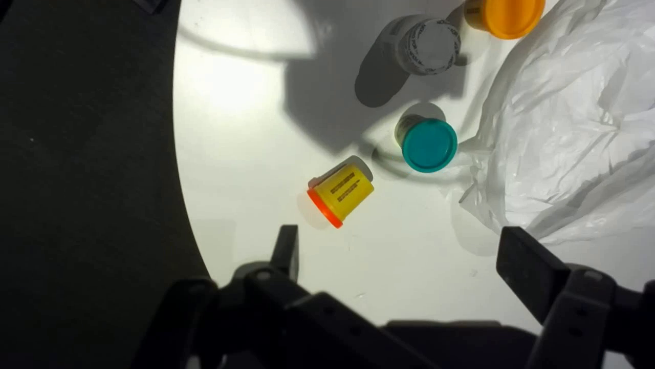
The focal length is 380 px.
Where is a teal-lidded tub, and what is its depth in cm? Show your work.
Position in the image: (428, 143)
Endpoints: (419, 171), (430, 117)
Apparent span = sqrt((430 - 419)^2 + (171 - 117)^2) = 55 px
Real span ≈ 5.1 cm
Distance = focal length * real span / apparent span = 380 * 5.1 / 55 = 35.2 cm
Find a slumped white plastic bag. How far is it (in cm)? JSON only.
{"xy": [578, 128], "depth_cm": 39.7}
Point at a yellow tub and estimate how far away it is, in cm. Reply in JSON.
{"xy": [344, 191], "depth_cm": 36.2}
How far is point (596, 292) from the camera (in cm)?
10.6
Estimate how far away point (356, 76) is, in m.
0.369
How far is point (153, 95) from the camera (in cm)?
107.3
